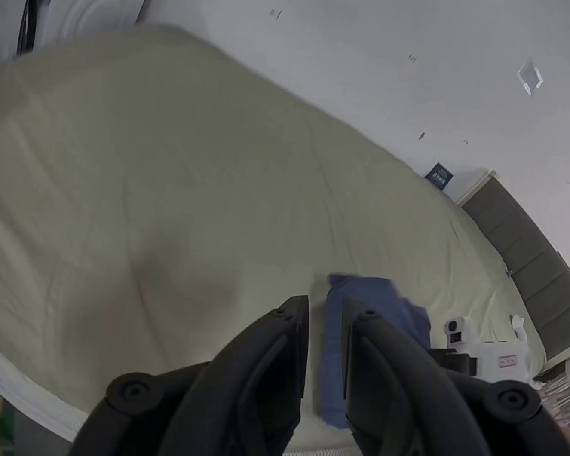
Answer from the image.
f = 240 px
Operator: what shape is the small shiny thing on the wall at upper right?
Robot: diamond
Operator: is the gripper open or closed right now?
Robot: open, at least partly
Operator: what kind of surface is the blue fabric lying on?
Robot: a bed with a pale greenish-beige sheet
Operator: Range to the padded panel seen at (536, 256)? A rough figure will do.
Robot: 29 inches.
